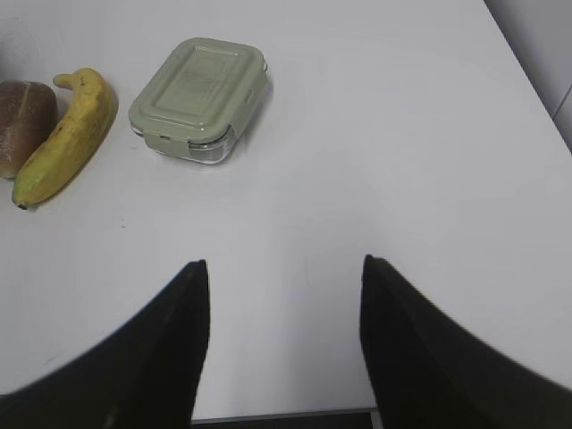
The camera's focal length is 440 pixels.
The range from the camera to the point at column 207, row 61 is 44.6 cm.
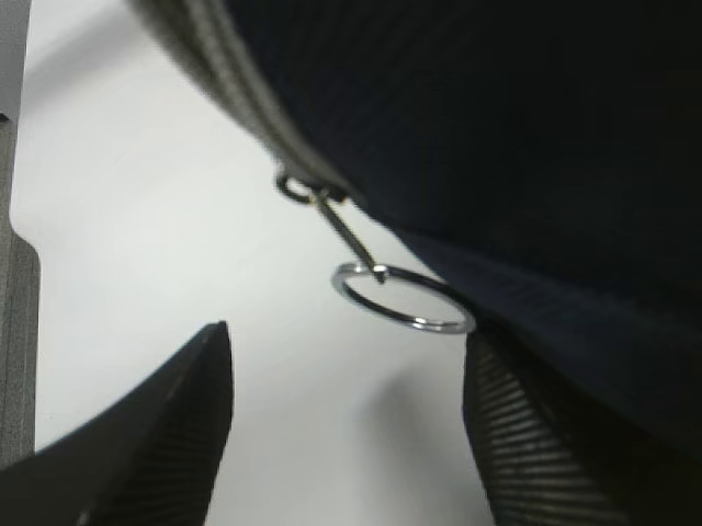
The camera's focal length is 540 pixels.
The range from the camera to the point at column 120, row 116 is 35.2 cm.
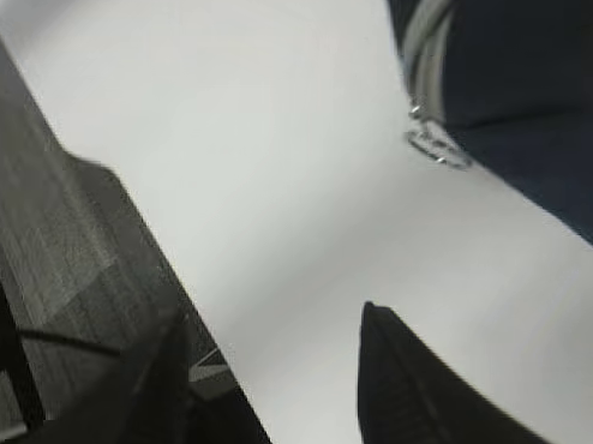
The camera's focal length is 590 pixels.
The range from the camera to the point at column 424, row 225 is 31.0 cm.
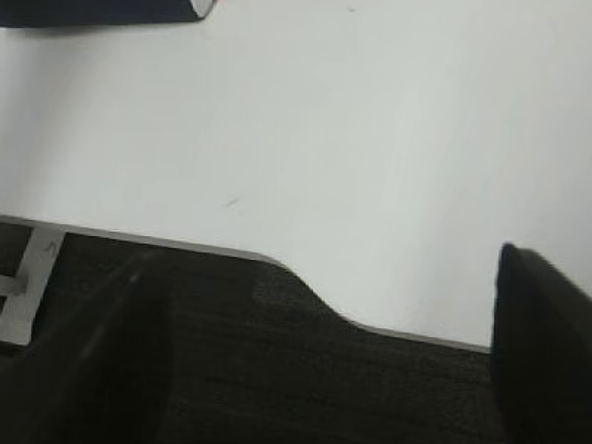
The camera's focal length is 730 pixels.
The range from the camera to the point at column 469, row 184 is 33.7 cm.
